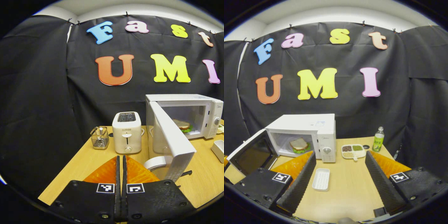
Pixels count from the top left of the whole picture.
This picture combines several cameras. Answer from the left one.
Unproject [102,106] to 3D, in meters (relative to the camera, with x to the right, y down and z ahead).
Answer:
(-0.076, -0.046, 0.803)

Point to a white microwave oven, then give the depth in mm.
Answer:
(209, 108), 332 mm

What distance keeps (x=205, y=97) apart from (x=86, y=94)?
2.768 ft

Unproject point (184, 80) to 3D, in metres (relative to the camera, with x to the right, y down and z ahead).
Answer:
(0.616, -0.320, 0.680)

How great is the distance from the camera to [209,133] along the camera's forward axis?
1.100 ft

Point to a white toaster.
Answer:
[127, 133]

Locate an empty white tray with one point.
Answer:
(222, 151)

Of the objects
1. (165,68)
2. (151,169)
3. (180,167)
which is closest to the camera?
(180,167)

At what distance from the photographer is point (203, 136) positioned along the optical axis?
14.80 inches

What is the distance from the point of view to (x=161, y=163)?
11.0cm

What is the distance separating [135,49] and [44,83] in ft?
2.571

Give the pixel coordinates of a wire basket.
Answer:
(100,138)

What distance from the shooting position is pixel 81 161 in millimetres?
376

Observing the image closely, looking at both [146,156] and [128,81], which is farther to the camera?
[128,81]

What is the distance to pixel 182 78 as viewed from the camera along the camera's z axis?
67.9 centimetres

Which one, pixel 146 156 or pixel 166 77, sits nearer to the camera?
pixel 146 156

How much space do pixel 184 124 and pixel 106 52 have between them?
839 millimetres

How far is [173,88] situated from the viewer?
0.717m

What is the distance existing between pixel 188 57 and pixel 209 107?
664mm

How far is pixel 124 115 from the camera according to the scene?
1.680ft

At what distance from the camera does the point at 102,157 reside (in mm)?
403

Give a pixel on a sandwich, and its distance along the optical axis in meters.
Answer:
(182, 125), 0.440 meters
